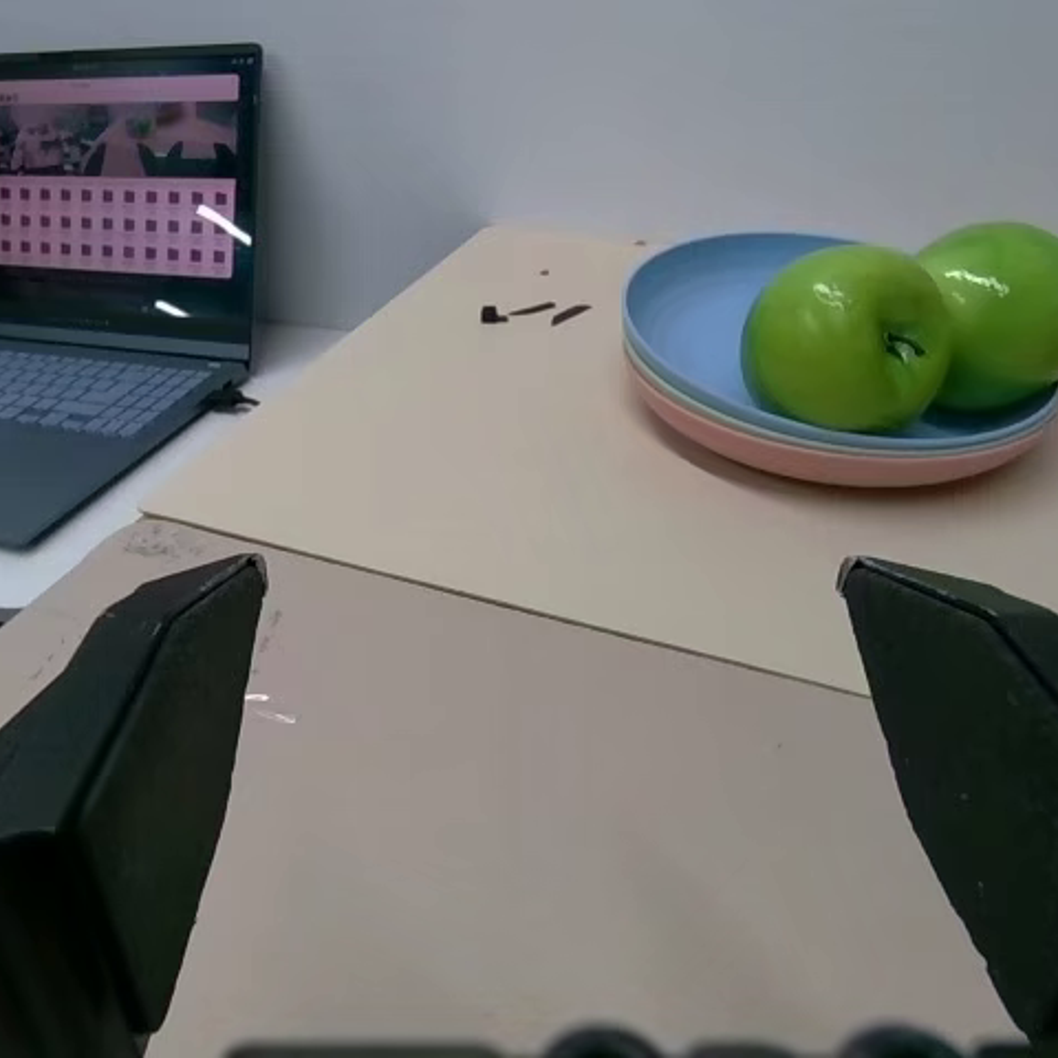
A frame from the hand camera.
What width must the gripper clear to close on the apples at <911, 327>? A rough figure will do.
8 centimeters.
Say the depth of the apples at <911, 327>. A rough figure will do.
31 centimeters.
